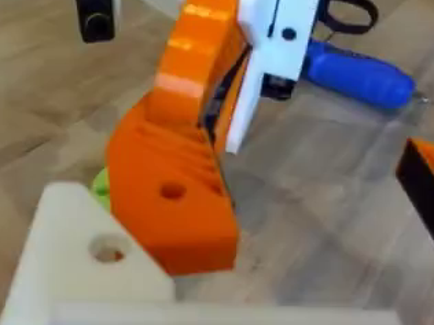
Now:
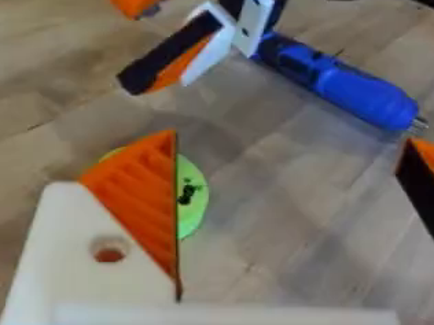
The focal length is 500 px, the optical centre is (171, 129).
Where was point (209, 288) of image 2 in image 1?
[217, 290]
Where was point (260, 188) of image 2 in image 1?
[261, 183]
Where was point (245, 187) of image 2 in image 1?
[245, 184]
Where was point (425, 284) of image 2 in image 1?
out of view
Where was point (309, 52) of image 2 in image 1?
hidden
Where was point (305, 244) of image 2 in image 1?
[311, 235]
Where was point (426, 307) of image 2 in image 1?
out of view
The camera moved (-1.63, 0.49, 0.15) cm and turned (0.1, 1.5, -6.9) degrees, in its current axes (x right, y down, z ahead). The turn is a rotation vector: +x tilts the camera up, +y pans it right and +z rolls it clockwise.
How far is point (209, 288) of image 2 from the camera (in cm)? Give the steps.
Match in image 1: (217, 290)
Lens distortion: small
With the camera's turn undone = (217, 290) rotated by (-0.1, -1.5, 6.9) degrees = (184, 294)
Parallax in x = 184 - 209 = -25 px
Pixels from centre = 184 - 171 = 13 px
Depth = (focal length × move right - pixels from centre × move ahead) / parallax = (500 × (-1.63) - 13 × 0.15) / (-25) = (-815 - 1.95) / (-25) = -816.95 / (-25) = 32.7 cm
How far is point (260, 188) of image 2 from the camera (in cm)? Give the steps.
Match in image 1: (261, 183)
Lens distortion: small
With the camera's turn undone = (261, 183) rotated by (-0.1, -1.5, 6.9) degrees = (240, 193)
Parallax in x = 240 - 260 = -20 px
Pixels from centre = 240 - 171 = 69 px
Depth = (focal length × move right - pixels from centre × move ahead) / parallax = (500 × (-1.63) - 69 × 0.15) / (-20) = (-815 - 10.35) / (-20) = -825.35 / (-20) = 41.3 cm
